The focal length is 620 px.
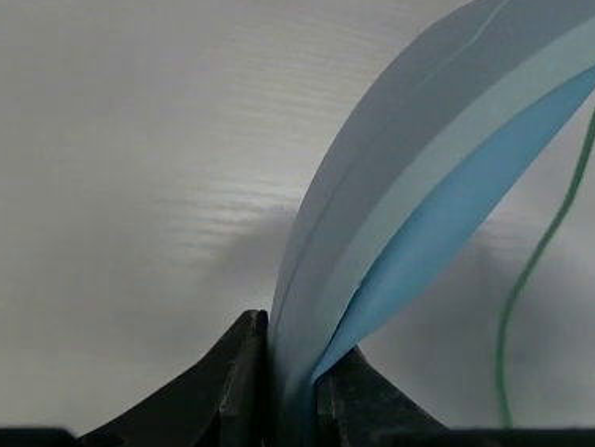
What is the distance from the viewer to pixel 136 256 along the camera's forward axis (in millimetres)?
230

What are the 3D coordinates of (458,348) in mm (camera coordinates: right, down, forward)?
(68, 53, 257)

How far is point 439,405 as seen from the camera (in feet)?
0.820

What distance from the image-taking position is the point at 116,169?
0.234m

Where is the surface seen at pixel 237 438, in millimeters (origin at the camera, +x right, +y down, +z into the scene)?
(-9, 31, 89)

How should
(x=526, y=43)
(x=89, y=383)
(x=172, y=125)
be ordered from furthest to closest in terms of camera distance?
(x=172, y=125) > (x=89, y=383) > (x=526, y=43)

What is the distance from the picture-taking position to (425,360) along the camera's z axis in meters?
0.252

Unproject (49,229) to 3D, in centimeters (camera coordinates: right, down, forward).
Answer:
(-8.9, 0.2, 22.3)

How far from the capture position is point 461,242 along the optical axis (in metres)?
0.114

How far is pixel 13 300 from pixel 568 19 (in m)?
0.195

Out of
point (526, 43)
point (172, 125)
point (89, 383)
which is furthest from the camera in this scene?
point (172, 125)

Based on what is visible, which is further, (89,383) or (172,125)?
(172,125)

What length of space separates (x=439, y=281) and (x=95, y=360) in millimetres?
141

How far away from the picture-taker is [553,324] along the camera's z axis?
27.1 centimetres

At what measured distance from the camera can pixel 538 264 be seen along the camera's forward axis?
0.275 meters

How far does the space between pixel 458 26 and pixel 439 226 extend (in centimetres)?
3.6

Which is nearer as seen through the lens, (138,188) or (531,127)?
(531,127)

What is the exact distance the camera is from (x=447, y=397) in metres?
0.251

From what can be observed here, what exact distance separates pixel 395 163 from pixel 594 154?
0.236 m

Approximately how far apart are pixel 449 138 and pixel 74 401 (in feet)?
0.571

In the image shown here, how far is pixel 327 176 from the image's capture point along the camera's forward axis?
0.383ft

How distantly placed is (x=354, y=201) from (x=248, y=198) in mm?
146

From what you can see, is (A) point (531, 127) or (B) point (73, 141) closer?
(A) point (531, 127)
